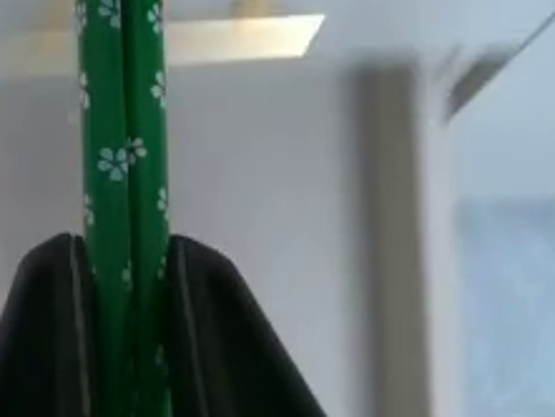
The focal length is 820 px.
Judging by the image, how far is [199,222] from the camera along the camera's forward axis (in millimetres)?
669

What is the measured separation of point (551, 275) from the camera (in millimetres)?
1064

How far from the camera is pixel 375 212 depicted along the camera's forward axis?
679 millimetres

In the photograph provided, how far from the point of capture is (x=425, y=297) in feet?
1.79

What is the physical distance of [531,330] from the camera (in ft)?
3.45

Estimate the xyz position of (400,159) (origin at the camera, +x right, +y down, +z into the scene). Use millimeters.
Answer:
(78, -32, 601)

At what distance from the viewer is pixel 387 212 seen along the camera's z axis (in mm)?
647

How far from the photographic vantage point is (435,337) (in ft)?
1.75

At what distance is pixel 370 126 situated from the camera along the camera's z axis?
2.228 ft

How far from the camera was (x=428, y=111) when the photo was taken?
55.2 cm
